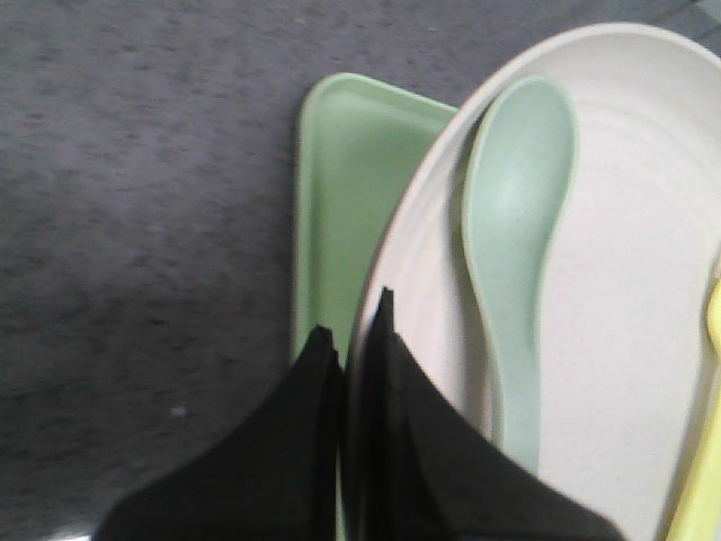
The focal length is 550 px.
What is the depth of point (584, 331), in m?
0.186
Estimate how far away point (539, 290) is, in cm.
17.3
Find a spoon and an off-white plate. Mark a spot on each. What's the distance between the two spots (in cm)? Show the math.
Spoon: pixel (522, 162), depth ≈ 16.3 cm
Off-white plate: pixel (624, 346), depth ≈ 19.4 cm
Gap across the image ≈ 7.4 cm
Depth gap = 19.4 - 16.3 = 3.1 cm
Distance = sqrt(gap across the image^2 + depth gap^2) = sqrt(7.4^2 + 3.1^2) = 8.0 cm
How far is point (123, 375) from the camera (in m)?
0.195
